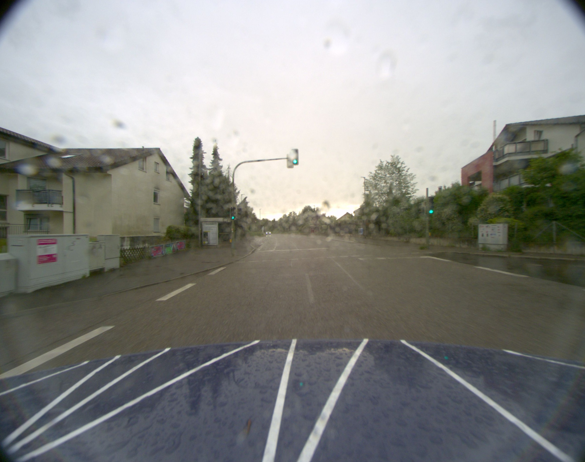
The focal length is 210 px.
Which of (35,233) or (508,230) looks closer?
(508,230)

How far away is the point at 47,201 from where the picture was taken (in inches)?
571

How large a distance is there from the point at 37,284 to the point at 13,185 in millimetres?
17592

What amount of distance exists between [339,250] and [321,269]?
7.15 meters

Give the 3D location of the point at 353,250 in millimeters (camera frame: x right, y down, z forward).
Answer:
(4363, 1360, 14947)

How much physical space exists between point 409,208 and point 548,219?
36.6 ft

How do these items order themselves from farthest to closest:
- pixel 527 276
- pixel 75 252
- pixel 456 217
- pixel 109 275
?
pixel 456 217, pixel 527 276, pixel 109 275, pixel 75 252

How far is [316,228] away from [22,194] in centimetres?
5517

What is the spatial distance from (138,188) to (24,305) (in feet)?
51.2

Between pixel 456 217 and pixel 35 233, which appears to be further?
pixel 35 233

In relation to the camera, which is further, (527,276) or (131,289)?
(527,276)

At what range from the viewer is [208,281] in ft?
25.0

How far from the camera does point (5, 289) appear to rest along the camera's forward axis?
5.53m

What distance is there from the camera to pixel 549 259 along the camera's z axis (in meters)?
8.56

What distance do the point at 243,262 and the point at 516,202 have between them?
1654 cm

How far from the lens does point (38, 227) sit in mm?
16233

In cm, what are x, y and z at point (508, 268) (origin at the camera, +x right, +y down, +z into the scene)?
(1139, 199, 1094)

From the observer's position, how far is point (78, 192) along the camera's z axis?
1535 centimetres

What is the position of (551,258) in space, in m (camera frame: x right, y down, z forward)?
(10.96, 1.18, 8.76)

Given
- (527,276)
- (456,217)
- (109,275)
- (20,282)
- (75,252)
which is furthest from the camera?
(456,217)

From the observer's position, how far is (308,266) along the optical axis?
9281 millimetres

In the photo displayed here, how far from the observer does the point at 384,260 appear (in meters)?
9.99

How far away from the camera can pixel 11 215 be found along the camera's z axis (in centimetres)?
1611
